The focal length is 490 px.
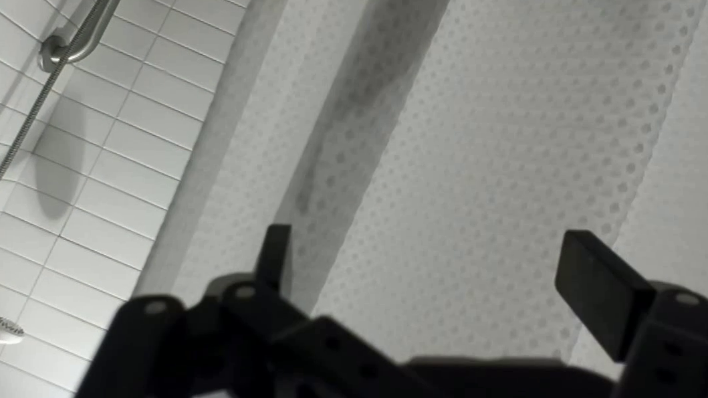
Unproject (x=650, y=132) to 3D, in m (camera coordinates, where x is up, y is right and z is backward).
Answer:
(0.028, 0.123, -0.207)

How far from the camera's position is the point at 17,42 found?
0.90 metres

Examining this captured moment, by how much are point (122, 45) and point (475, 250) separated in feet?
3.78

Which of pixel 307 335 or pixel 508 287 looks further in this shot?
pixel 508 287

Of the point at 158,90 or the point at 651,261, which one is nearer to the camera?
the point at 651,261

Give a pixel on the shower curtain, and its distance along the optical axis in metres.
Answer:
(510, 150), 0.237 metres

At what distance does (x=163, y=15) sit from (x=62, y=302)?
704mm

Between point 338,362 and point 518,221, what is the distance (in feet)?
0.53

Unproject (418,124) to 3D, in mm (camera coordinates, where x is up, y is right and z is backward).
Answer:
(41, 36, -272)

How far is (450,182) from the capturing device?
0.832 feet

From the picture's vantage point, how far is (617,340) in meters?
0.13

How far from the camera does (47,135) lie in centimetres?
110.4

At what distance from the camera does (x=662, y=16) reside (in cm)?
21.3

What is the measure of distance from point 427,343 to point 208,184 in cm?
12.7

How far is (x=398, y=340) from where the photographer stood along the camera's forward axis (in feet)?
0.81

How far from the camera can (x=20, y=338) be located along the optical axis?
0.95 metres

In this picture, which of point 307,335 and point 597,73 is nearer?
point 307,335

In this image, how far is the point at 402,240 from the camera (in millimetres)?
262
